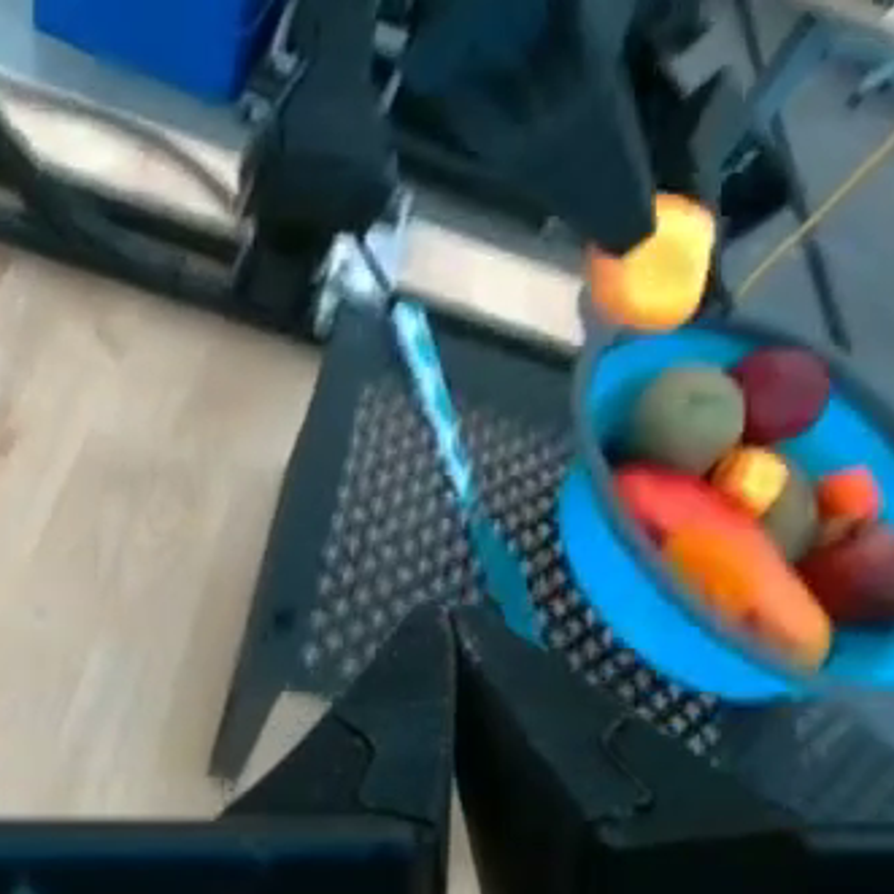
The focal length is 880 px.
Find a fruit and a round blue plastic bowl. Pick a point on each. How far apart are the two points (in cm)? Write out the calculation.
Fruit: pixel (781, 379), depth ~ 39.2 cm
Round blue plastic bowl: pixel (698, 649), depth ~ 32.9 cm
Difference in the image plane ~ 12.7 cm
Depth difference = 39.2 - 32.9 = 6.3 cm
Total distance = sqrt(difference in the image plane**2 + depth difference**2) = sqrt(12.7**2 + 6.3**2) = 14.2 cm
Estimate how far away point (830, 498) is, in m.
0.395
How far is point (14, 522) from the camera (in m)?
0.483
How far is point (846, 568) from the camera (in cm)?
36.4
